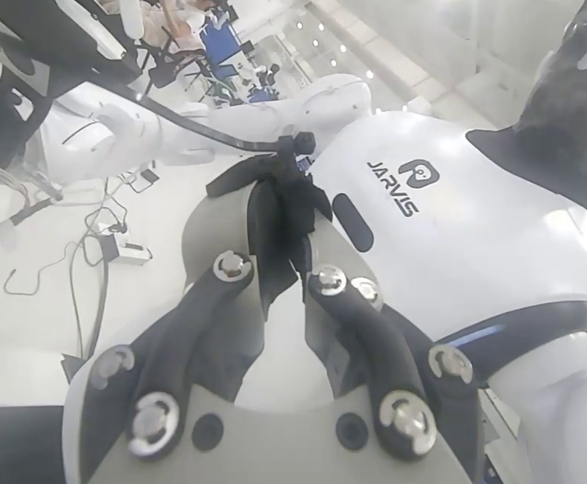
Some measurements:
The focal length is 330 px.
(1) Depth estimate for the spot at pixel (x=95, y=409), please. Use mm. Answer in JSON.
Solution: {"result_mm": 71}
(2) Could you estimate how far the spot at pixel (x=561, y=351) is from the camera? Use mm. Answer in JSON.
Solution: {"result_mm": 295}
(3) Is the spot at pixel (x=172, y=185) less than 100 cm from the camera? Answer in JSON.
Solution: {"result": false}
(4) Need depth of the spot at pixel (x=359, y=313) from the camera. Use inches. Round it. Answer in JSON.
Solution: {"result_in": 3}
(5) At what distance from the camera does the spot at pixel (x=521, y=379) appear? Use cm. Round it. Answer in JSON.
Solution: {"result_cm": 30}
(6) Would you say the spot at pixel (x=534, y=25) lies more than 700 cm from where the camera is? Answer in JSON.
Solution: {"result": false}
